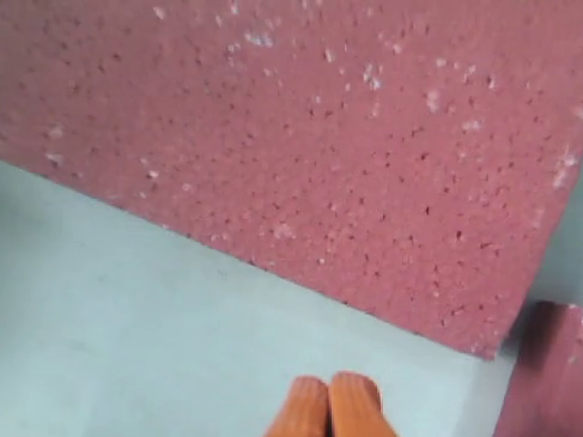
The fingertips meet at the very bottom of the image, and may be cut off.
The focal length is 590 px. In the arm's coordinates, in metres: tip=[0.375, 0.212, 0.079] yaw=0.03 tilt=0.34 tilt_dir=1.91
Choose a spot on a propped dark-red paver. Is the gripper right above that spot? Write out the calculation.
Propped dark-red paver: at (381, 152)
Spot straight below the gripper: (355, 341)
Error right in the picture ~ 0.009 m
Error up in the picture ~ 0.062 m
Picture right, in the arm's axes = (cos(yaw), sin(yaw)) = (cos(0.03), sin(0.03)) = (1.000, 0.030)
Picture up, in the arm's axes = (-sin(yaw), cos(yaw)) = (-0.030, 1.000)
Move = error right * picture right + error up * picture up = 0.009 * (1.000, 0.030) + 0.062 * (-0.030, 1.000) = (0.007, 0.062) m
New position = tip + move = (0.375, 0.212) + (0.007, 0.062) = (0.382, 0.274) m
Distance to move = sqrt(0.007**2 + 0.062**2) = 0.062 m
Lined up (within 0.02 m)? 0.062 >= 0.02, so no
